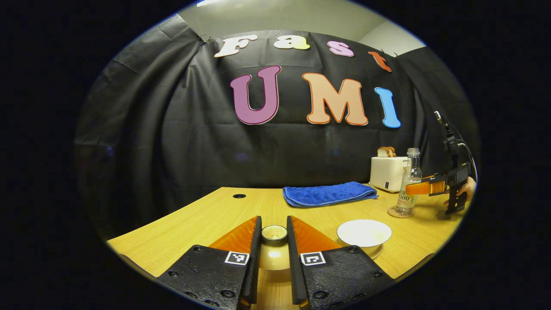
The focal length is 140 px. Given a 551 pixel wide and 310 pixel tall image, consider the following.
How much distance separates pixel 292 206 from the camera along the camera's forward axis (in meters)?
0.43

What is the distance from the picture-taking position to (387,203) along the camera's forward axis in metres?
0.32

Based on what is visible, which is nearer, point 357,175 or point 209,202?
point 209,202

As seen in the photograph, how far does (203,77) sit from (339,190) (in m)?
0.91

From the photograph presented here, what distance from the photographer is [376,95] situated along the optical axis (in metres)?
0.56

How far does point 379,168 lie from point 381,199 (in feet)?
0.65

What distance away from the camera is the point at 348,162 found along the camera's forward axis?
0.61 meters

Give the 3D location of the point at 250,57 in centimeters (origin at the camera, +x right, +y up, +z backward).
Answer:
(-14.2, 67.6, -60.8)

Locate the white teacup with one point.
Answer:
(364, 232)

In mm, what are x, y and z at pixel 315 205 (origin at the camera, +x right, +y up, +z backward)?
(130, -171, -397)

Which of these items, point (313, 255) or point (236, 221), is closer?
point (313, 255)

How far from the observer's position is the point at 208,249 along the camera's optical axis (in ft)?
0.20

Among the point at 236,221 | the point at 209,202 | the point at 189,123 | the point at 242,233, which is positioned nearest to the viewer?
the point at 242,233

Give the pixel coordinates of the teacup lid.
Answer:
(274,255)

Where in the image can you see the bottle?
(405,201)

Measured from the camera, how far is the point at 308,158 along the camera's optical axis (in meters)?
0.63

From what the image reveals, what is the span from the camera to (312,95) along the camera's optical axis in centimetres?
59.5

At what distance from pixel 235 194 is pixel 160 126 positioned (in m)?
0.46

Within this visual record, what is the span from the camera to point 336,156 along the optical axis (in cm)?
61.3

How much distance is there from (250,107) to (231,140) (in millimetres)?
203
